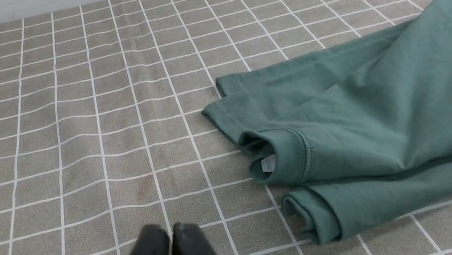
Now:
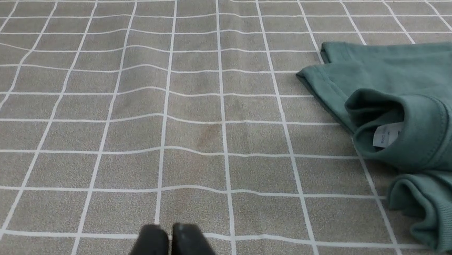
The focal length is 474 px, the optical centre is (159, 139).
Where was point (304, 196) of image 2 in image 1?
[225, 221]
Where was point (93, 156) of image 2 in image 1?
[58, 232]
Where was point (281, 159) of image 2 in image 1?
[204, 193]
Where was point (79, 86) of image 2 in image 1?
[28, 169]
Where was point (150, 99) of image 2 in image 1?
[91, 168]
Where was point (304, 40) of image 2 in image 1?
[201, 77]
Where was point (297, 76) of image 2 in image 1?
[202, 114]
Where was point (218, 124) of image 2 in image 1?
[150, 174]
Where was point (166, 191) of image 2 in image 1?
[123, 247]
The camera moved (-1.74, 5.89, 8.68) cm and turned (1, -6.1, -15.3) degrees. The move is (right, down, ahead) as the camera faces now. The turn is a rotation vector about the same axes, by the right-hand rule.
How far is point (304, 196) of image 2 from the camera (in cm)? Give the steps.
Match in image 1: (225, 221)
Lens distortion: small
Corrected for the turn = (225, 221) rotated by (-1, 6.1, 15.3) degrees = (251, 253)
Disparity in y = 253 - 196 = 57 px
Pixels from centre = 253 - 139 = 114 px
Depth = (focal length * move down - pixels from centre * move ahead) / disparity = (474 * 5.89 - 114 * 8.68) / 57 = (2791.86 - 989.52) / 57 = 1802.34 / 57 = 31.6 cm
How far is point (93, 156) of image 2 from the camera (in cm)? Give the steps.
Match in image 1: (58, 232)
Lens distortion: small
Corrected for the turn = (58, 232) rotated by (-1, 6.1, 15.3) degrees = (87, 216)
Disparity in y = 216 - 156 = 60 px
Pixels from centre = 216 - 139 = 77 px
Depth = (focal length * move down - pixels from centre * move ahead) / disparity = (474 * 5.89 - 77 * 8.68) / 60 = (2791.86 - 668.36) / 60 = 2123.5 / 60 = 35.4 cm
